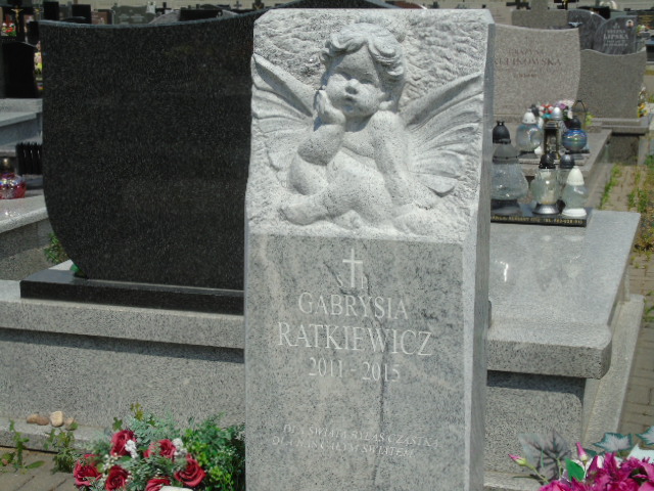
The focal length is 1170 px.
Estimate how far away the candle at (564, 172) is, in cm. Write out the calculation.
Edges: (565, 152), (560, 195)
Physical span ≈ 19.8 cm
Span in pixels = √((565 - 560)² + (195 - 152)²) = 43 px
Distance = focal length · physical span / span in pixels = 1170 · 19.8 / 43 = 538.7 cm
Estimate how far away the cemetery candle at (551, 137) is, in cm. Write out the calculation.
Edges: (556, 121), (555, 159)
Physical span ≈ 24.7 cm
Span in pixels = √((556 - 555)² + (159 - 121)²) = 38 px
Distance = focal length · physical span / span in pixels = 1170 · 24.7 / 38 = 760.5 cm
